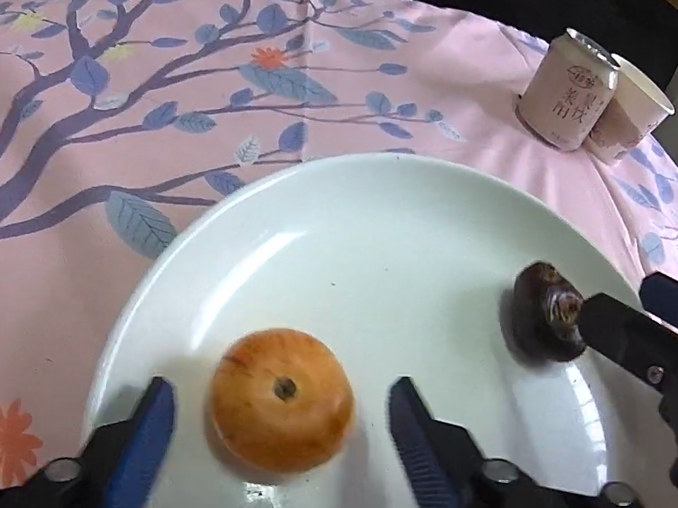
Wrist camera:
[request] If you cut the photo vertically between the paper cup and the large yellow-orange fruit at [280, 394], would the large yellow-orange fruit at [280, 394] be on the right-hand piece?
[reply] no
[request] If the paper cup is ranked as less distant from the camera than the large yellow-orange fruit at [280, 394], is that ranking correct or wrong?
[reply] wrong
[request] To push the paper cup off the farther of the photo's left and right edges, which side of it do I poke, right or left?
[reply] right
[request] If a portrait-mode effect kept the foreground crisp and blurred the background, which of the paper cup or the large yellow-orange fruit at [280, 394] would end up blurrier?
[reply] the paper cup
